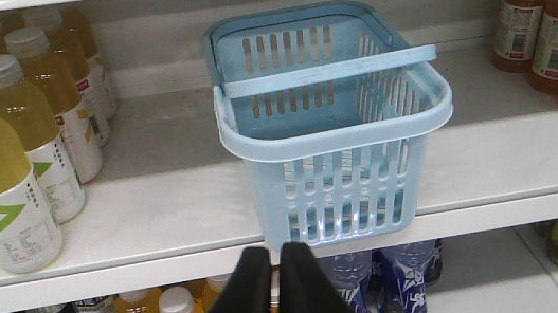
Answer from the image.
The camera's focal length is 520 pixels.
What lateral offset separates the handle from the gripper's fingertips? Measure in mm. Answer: I'd say 119 millimeters right.
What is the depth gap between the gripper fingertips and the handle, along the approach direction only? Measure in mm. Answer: About 302 millimeters.
